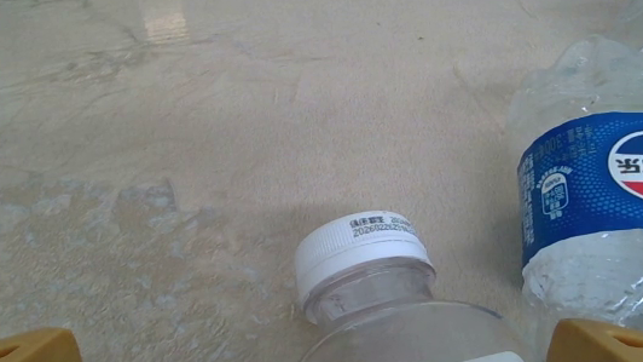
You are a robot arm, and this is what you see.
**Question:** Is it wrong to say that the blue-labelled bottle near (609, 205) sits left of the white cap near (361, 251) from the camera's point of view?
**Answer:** yes

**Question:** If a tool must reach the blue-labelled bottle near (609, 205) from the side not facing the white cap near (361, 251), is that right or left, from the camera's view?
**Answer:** right

